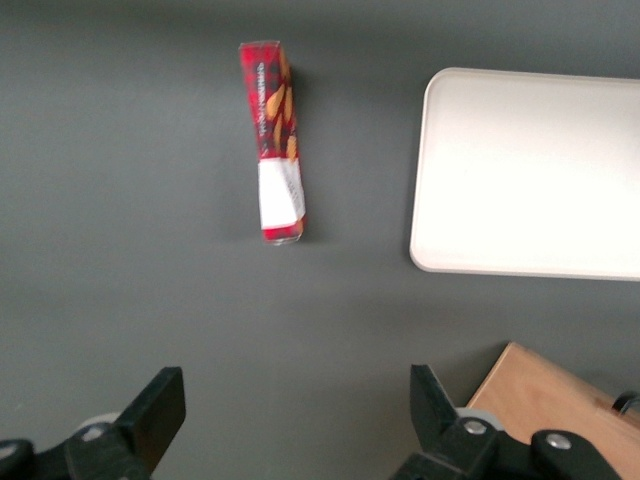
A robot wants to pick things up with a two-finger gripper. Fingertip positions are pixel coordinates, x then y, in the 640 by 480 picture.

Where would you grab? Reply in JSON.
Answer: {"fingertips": [[237, 135], [303, 152]]}

